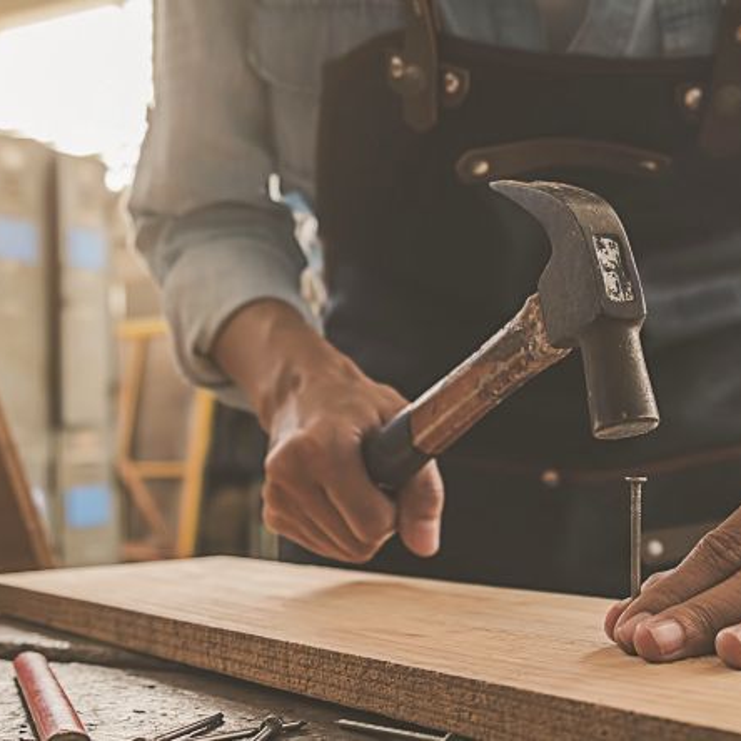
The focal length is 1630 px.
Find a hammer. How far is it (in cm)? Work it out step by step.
Position in the image: (543, 341)
Opposite edges: (393, 491), (626, 241)
Size in pixels = sqrt((626 - 393)^2 + (491 - 241)^2) = 342 px
True size ≈ 18.4 cm
Distance from the camera = focal length * true size / size in pixels = 1630 * 18.4 / 342 = 87.7 cm
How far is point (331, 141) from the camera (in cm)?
124.3
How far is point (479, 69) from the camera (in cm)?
116.9
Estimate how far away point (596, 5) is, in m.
1.197
